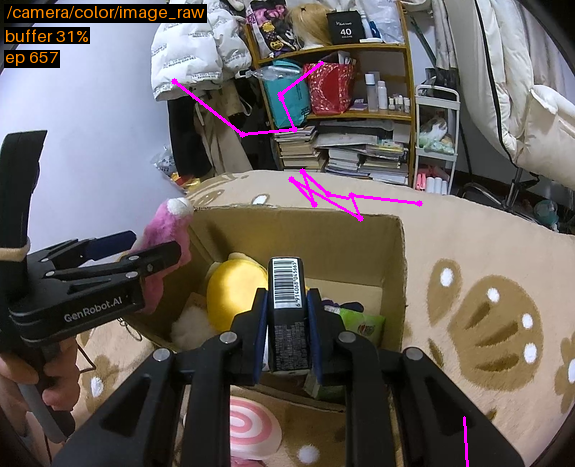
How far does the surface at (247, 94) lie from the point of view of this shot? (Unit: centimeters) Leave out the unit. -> 100.4
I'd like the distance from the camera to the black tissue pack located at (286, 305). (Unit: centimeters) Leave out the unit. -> 10.8
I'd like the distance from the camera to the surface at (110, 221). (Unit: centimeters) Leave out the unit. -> 91.0
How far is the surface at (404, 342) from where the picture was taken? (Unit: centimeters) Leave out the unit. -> 18.8
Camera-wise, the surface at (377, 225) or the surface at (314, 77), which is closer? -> surface at (377, 225)
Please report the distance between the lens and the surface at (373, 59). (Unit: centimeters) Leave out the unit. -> 75.0
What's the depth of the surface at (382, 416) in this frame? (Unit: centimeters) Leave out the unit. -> 4.1
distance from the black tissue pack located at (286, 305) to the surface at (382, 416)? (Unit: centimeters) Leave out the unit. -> 7.4
